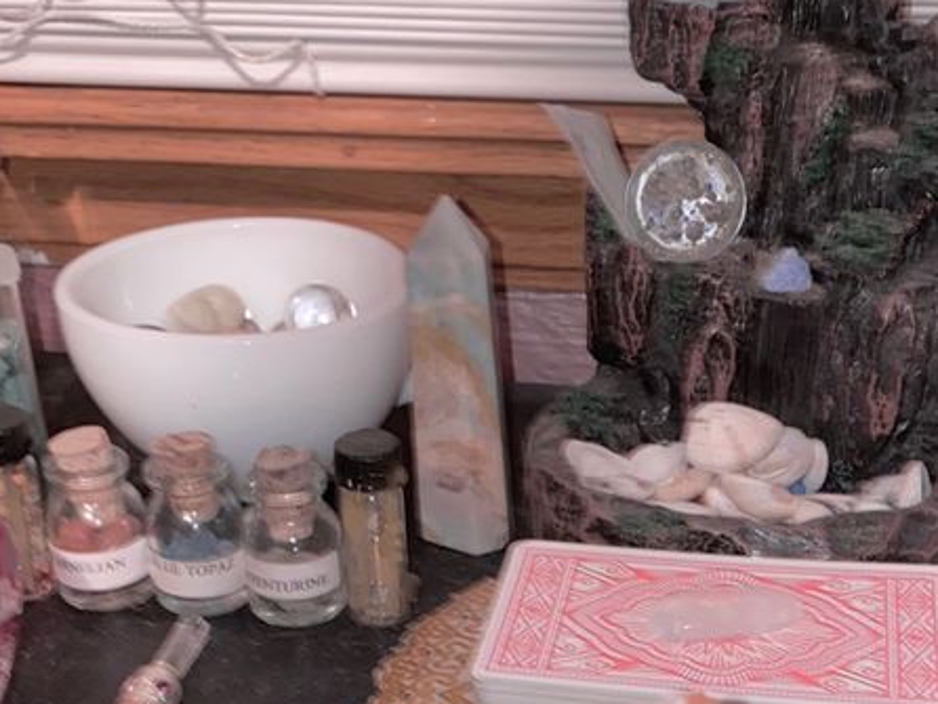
What's the spatial distance between the white ceramic bowl located at (240,360) and the seashell pile located at (741,471)? Roughly is fine. Use a full sentence. The distance from the white ceramic bowl located at (240,360) to the seashell pile located at (741,471) is 111 mm.
Ignore everything else; how wide is the white ceramic bowl located at (240,360)? Roughly is fine. Use a full sentence. A grasp on the white ceramic bowl located at (240,360) requires a jaw opening of about 76 mm.
Estimate the camera's range to the white ceramic bowl located at (240,360). Roughly is fine. Use a full sentence. The white ceramic bowl located at (240,360) is at a depth of 624 mm.
How long is the seashell pile from one end to the other? Roughly is fine. Use a full sentence. The estimated length of the seashell pile is 77 mm.
Can you tell how far the seashell pile is from the camera? Roughly is fine. Use a full sentence. Relative to the camera, the seashell pile sits at a depth of 609 mm.
